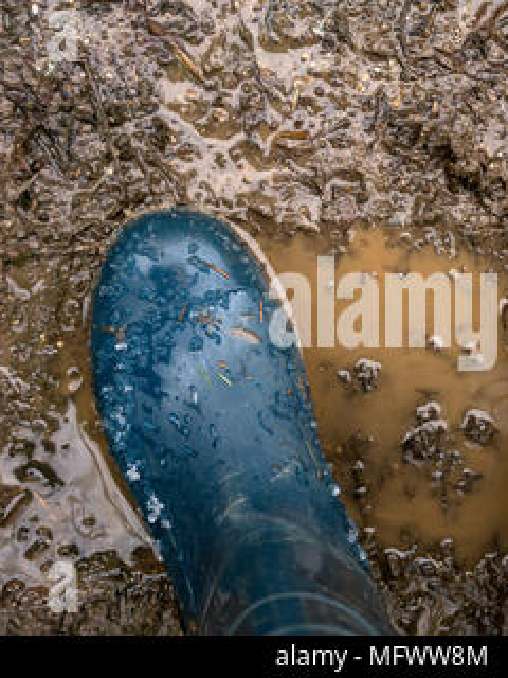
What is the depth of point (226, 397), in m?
0.688
